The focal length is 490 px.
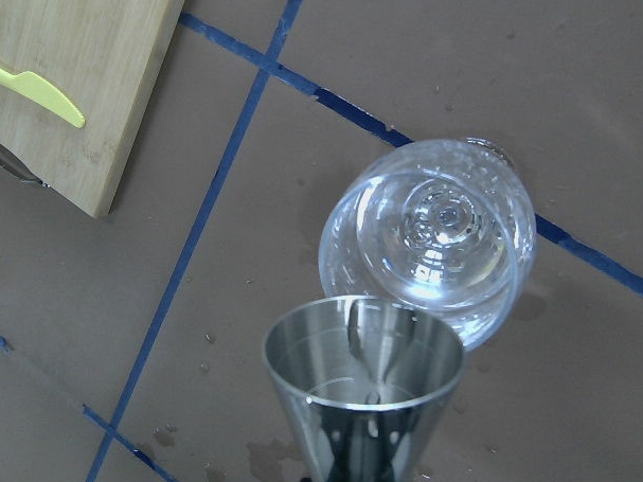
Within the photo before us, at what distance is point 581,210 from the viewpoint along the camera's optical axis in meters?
0.312

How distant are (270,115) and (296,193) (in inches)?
2.41

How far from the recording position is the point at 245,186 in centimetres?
39.3

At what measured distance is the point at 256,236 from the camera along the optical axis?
0.400m

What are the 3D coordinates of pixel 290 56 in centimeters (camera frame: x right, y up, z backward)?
(-2.2, 13.4, -35.7)

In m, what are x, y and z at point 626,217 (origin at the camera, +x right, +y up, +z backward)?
(0.189, 0.014, -0.304)

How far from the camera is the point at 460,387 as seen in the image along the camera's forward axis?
0.365m

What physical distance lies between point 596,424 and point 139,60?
0.427 metres

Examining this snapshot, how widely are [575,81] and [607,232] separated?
9.6cm

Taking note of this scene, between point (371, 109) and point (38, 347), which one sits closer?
point (371, 109)

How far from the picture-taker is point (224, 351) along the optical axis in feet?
1.431

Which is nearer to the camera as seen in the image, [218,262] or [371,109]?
[371,109]

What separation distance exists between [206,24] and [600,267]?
1.076 feet

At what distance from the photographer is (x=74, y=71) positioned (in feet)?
1.334

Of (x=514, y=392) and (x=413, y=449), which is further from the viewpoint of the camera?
(x=514, y=392)

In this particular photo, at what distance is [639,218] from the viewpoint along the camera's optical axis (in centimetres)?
30.2

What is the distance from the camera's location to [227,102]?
38.3cm
